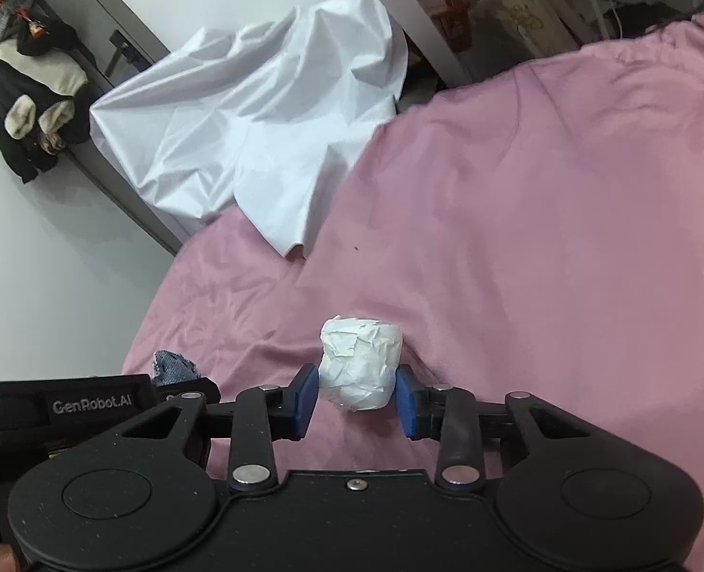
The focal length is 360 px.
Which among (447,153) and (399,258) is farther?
(447,153)

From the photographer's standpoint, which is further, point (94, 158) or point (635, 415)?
point (94, 158)

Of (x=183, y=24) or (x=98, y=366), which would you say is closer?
(x=183, y=24)

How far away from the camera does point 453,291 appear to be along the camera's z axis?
0.175m

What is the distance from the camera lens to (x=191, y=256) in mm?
504

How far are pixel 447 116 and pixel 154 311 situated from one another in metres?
0.479

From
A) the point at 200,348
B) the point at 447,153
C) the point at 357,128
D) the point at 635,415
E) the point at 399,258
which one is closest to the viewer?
the point at 635,415

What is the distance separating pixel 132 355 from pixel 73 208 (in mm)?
1172

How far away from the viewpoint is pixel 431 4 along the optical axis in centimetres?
40.7

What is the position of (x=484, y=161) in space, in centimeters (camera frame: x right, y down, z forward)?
(8.9, -8.4, 21.8)

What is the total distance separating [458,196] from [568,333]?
11.5 cm

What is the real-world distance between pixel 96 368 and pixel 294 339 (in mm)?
1354

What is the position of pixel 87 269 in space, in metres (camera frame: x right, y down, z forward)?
(-1.084, -0.067, 1.172)

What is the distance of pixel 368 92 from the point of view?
445 mm

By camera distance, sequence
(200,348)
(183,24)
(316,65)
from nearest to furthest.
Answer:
1. (200,348)
2. (316,65)
3. (183,24)

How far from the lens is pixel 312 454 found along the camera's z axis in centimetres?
17.4

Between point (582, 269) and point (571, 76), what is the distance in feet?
0.670

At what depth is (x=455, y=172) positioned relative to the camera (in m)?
0.226

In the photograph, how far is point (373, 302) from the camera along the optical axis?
219 millimetres

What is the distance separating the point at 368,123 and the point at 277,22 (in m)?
0.486

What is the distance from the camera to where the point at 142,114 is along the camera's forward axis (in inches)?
22.38

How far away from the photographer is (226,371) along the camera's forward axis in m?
0.273

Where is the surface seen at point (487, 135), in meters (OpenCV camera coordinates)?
(0.099, -0.110, 0.233)
